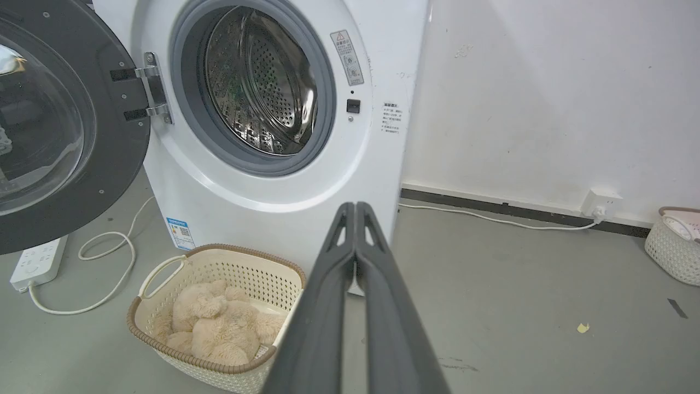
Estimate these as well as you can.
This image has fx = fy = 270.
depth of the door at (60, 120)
The depth of the door at (60, 120) is 16.1in.
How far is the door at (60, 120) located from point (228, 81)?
Straight-line distance, the door at (60, 120) to point (228, 81): 12.3in.
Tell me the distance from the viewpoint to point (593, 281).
The estimated depth of point (593, 281) from the camera is 29.7in.
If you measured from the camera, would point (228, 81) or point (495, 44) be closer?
Out of point (228, 81) and point (495, 44), closest to the camera is point (228, 81).
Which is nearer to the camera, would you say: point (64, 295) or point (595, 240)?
Comparing point (64, 295) and point (595, 240), the smaller distance from the camera belongs to point (64, 295).
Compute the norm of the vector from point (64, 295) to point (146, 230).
Point (146, 230) lies at a distance from point (64, 295) of about 10.8in.
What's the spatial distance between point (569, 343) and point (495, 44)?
Measured in 3D, the distance from point (569, 343) to point (495, 44) is 31.7in.
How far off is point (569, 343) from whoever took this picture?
In this image, the depth of point (569, 343) is roughly 23.6in.
